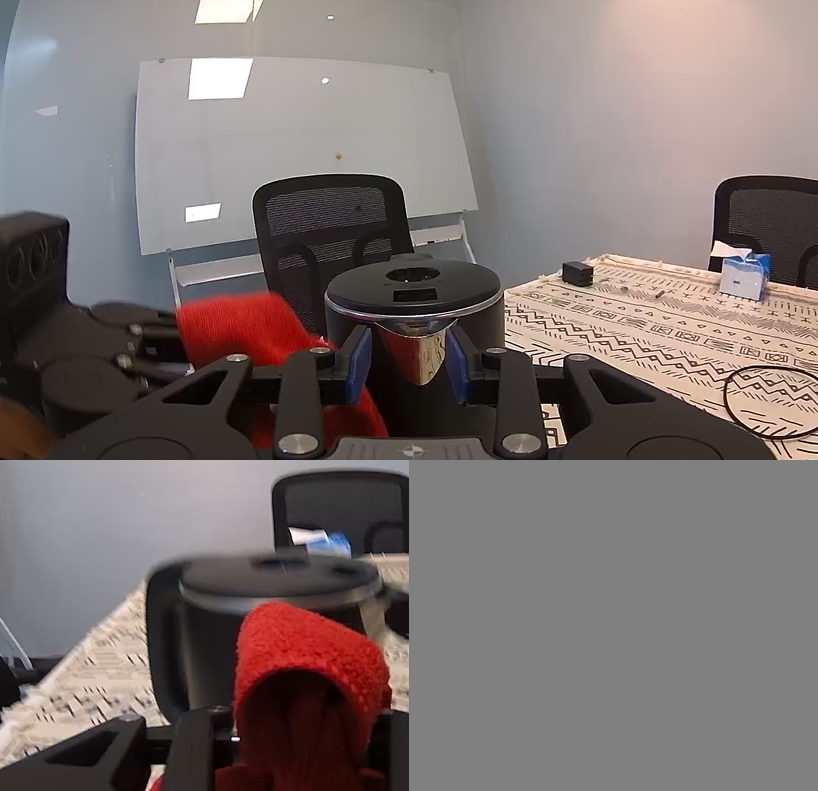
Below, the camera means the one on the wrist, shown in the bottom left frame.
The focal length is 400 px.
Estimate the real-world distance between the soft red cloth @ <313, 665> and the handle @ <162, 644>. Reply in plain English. roughly 21.1 centimetres
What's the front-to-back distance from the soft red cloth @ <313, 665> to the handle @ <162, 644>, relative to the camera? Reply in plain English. Something like 20.4 centimetres.
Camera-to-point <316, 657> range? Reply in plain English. It's roughly 9.0 centimetres from the lens.
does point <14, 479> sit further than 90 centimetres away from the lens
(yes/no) Yes.
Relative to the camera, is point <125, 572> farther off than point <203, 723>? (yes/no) Yes.
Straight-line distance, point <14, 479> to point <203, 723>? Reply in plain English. 229.3 centimetres
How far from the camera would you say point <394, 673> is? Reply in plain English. The camera is 42.8 centimetres from point <394, 673>.
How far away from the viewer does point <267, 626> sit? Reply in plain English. It's roughly 10.7 centimetres from the lens.
